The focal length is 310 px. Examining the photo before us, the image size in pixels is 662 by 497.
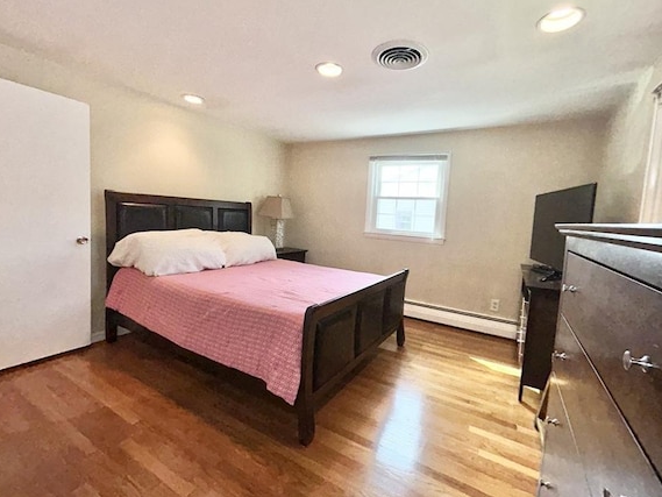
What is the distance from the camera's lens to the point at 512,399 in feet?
7.03

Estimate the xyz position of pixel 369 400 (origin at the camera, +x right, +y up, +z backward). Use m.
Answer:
(0.27, -1.03, -2.14)

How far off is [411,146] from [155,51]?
2.67 m

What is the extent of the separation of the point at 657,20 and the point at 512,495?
7.72 feet

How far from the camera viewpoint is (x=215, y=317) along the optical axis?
2020 millimetres

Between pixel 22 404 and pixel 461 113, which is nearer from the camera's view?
pixel 22 404

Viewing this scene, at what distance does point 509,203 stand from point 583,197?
1215 millimetres

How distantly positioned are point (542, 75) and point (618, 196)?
1069mm

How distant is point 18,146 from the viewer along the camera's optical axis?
224 cm

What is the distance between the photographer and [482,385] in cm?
232

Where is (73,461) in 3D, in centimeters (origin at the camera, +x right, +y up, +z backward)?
(-123, -102, -160)

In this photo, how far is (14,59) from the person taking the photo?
2295mm

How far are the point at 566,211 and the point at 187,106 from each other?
354 centimetres

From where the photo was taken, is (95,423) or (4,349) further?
(4,349)

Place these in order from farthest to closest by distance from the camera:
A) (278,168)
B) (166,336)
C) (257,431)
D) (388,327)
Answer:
(278,168)
(388,327)
(166,336)
(257,431)

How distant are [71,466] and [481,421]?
2.18m

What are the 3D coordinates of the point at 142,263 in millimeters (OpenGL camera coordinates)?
(-1490, -116, -2579)

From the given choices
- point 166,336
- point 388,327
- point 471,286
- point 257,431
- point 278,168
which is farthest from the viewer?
point 278,168

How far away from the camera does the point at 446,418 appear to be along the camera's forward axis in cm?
196

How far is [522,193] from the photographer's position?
312 centimetres

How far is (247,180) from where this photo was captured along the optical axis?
4.12 metres

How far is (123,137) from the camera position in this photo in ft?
9.53

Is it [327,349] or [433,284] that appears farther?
[433,284]
